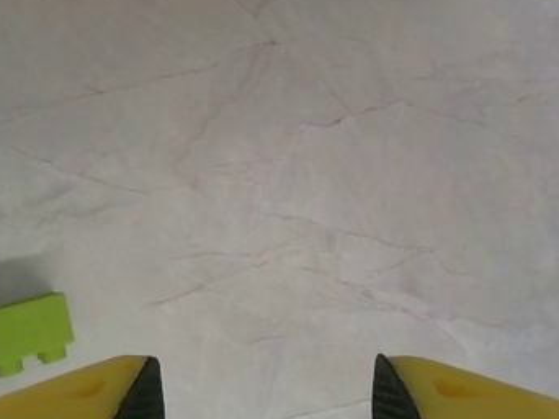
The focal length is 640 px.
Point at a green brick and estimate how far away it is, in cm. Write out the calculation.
Position in the image: (25, 334)
Opposite edges: (17, 302), (33, 357)
Apparent size = √((33 − 17)² + (357 − 302)²) = 57 px
Real size ≈ 2.1 cm
Distance from the camera = focal length × real size ÷ apparent size = 640 × 2.1 ÷ 57 = 23.6 cm
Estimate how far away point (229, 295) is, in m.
0.301
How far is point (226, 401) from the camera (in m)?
0.290
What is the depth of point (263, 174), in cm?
32.1
